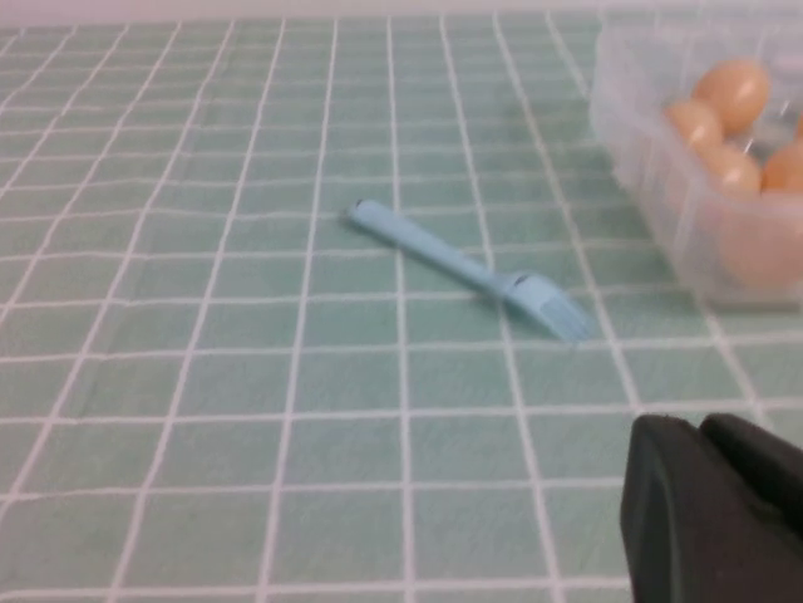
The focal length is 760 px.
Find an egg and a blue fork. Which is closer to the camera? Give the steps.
Egg: at (734, 87), depth ≈ 45.9 cm
Blue fork: at (528, 292), depth ≈ 34.3 cm
Compare the depths: 34.3 < 45.9
Answer: blue fork
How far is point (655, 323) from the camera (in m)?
0.34
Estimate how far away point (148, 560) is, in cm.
25.1
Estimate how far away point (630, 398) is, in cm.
30.6
